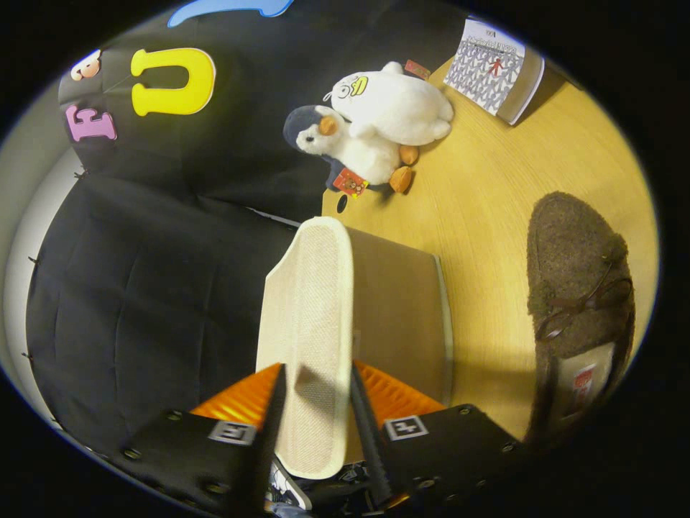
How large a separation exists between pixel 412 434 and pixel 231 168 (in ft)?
2.977

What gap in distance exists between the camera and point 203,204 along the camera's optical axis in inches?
34.43

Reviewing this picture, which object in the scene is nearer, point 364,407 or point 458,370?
point 364,407

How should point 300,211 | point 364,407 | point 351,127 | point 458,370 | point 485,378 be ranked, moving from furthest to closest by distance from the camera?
point 300,211
point 351,127
point 458,370
point 485,378
point 364,407

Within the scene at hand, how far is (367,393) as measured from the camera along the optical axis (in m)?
0.098

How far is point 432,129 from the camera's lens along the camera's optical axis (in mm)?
288

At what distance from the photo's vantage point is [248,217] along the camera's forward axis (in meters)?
0.963

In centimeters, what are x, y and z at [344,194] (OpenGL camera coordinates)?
(0.2, 20.5, -63.3)

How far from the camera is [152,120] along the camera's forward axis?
1.367 feet

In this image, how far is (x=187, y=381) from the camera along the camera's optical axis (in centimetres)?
60.0

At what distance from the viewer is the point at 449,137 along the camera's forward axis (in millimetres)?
296

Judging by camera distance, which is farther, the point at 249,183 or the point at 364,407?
the point at 249,183

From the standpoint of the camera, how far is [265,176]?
0.777 meters

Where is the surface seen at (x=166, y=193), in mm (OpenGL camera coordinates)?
(-780, 354, -793)

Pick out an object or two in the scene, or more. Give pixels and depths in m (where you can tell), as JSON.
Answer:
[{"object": "wooden table", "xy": [488, 195], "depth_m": 0.234}, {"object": "shoe", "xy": [575, 264]}, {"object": "brown storage box", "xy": [406, 316], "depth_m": 0.204}, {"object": "patterned flat carton", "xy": [495, 69]}]

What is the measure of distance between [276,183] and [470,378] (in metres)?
0.875

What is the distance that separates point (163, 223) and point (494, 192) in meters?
1.068

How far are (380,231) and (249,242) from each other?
2.233 feet
